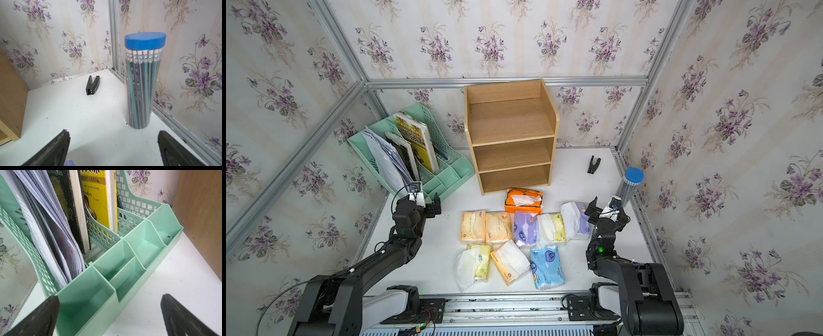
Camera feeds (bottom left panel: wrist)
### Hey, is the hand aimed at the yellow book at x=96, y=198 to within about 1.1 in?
no

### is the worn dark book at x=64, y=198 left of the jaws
yes

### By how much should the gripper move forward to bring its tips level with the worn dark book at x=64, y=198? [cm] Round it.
Looks like 21 cm.

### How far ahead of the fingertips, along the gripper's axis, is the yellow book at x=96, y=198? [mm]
Around 241 mm to go.

